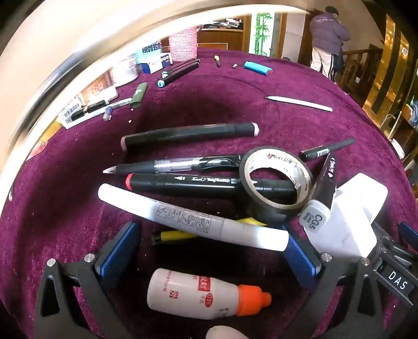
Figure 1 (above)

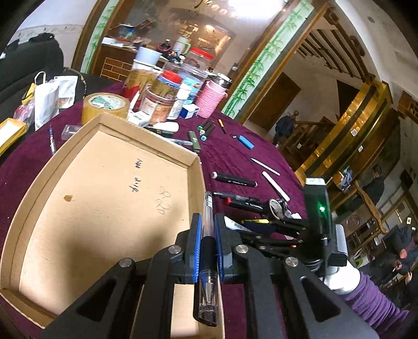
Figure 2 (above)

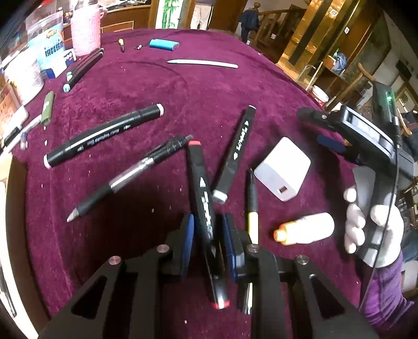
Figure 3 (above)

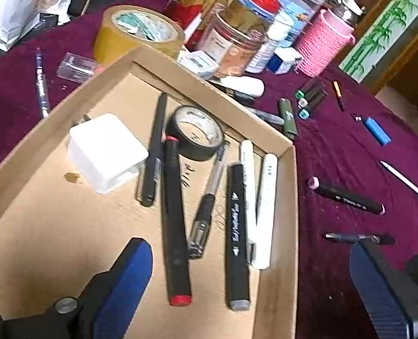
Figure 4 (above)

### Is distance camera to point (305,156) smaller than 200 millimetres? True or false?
False.

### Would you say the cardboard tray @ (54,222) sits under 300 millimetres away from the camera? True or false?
True.

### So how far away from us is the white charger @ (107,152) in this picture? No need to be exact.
About 217 millimetres.

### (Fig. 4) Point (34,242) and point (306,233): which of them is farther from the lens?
Point (306,233).

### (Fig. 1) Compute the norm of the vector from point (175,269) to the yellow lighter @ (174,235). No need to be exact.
About 25 millimetres.

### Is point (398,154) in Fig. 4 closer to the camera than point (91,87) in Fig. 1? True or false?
False.

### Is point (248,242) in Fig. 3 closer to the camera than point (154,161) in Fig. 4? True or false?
True.

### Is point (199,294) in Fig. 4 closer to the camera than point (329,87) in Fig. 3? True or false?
True.

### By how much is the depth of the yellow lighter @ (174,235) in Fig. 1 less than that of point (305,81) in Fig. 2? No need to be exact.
3563 millimetres.

